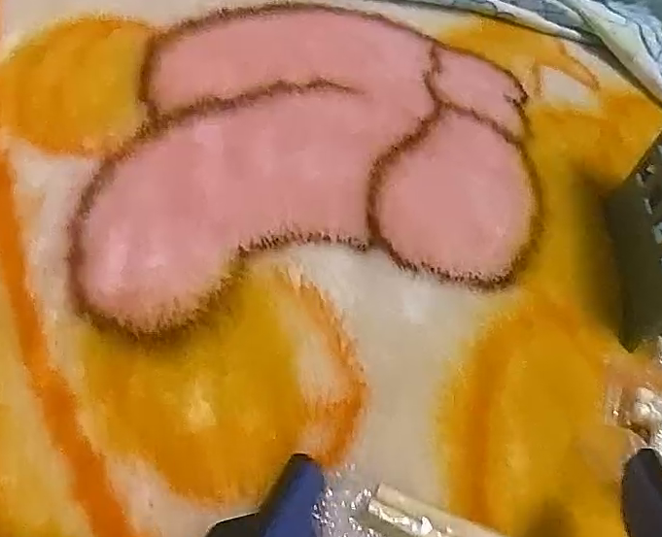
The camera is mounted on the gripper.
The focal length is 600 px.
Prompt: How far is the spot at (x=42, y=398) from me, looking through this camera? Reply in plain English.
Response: I'd estimate 4.4 in.

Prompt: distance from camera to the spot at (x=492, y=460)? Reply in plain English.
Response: Maybe 5.1 in.

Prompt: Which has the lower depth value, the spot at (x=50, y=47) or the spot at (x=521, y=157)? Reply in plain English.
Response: That would be the spot at (x=50, y=47).

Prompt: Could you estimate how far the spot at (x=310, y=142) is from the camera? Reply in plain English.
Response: Approximately 7.0 in.

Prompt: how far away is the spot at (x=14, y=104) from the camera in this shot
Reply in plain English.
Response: Roughly 6.2 in from the viewpoint.

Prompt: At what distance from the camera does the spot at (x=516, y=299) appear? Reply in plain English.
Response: About 6.4 in.

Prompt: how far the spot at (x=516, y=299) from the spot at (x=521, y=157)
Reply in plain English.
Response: Just about 2.6 in.

